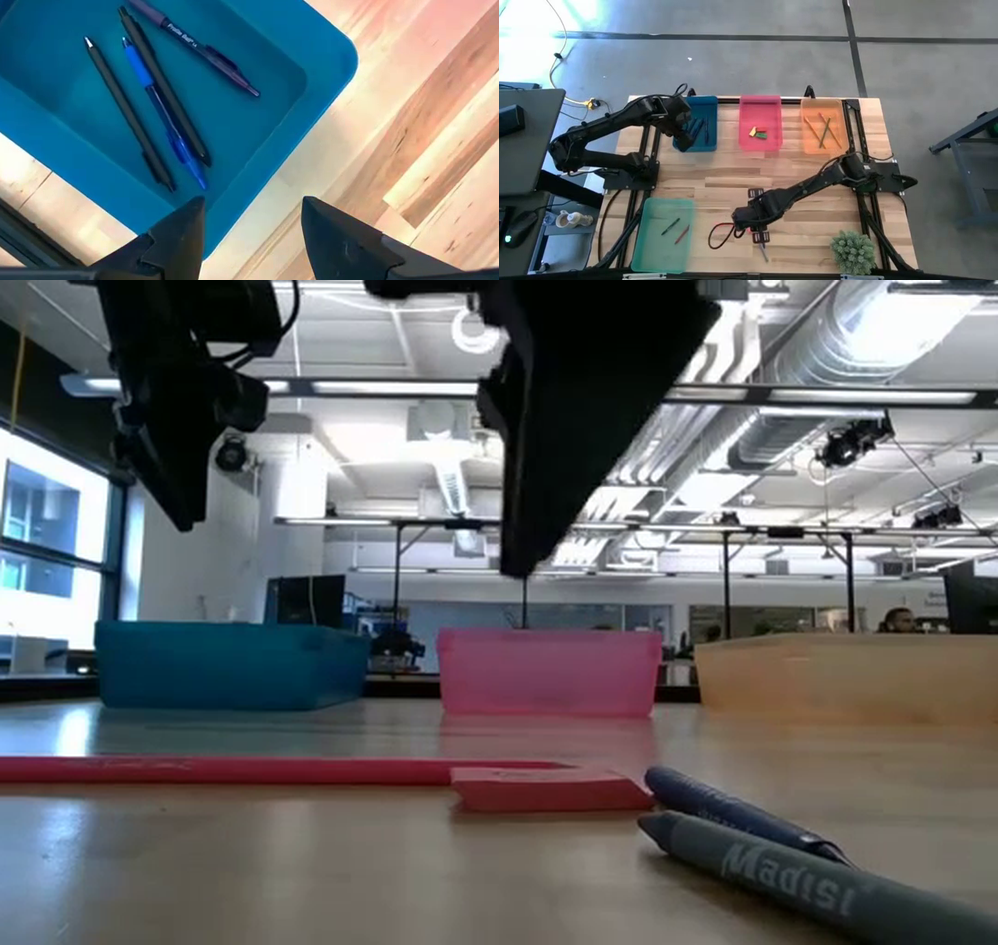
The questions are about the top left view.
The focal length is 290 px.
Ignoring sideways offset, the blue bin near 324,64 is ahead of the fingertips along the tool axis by 0.144 m.
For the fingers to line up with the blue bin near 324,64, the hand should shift 0.062 m right.
